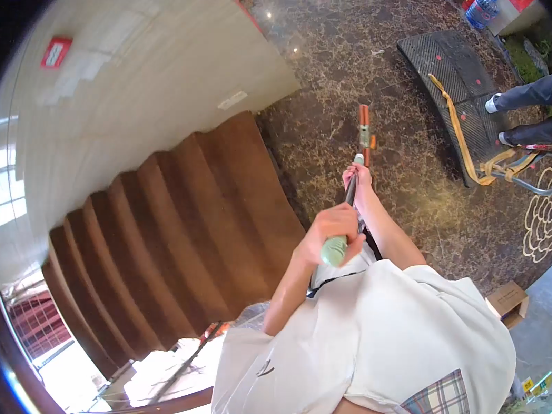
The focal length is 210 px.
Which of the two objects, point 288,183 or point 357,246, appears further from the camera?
point 288,183

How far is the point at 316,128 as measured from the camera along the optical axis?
4.242 feet

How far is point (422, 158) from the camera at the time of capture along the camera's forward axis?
109.3 centimetres

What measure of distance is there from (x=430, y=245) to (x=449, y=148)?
26.89 inches

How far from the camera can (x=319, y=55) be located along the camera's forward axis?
1153mm

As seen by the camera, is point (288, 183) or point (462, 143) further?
point (288, 183)

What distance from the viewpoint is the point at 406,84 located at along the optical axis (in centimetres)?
101.1

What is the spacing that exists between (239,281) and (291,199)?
0.660 metres

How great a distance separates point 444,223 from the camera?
3.620 ft

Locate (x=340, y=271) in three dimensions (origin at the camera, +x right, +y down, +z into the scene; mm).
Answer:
(149, 149, 461)

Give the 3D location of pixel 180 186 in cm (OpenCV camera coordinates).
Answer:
(-59.2, -13.2, 121.8)

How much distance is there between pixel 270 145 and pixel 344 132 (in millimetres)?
496

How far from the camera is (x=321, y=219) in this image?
318 mm

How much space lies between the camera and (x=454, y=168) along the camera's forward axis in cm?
101.4

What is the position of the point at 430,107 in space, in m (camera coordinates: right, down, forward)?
(0.986, -0.673, 0.995)

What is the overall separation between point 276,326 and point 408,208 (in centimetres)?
120.7

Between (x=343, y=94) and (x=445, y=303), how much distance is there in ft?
4.375

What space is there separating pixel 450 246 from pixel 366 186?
47.74 inches

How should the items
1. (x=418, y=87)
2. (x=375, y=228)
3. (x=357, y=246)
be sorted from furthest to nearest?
(x=418, y=87) → (x=375, y=228) → (x=357, y=246)

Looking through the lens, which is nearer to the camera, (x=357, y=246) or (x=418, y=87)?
(x=357, y=246)

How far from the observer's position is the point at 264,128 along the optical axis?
4.567 ft

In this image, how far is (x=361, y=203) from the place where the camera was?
0.496 m

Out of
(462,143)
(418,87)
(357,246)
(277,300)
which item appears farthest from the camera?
(418,87)
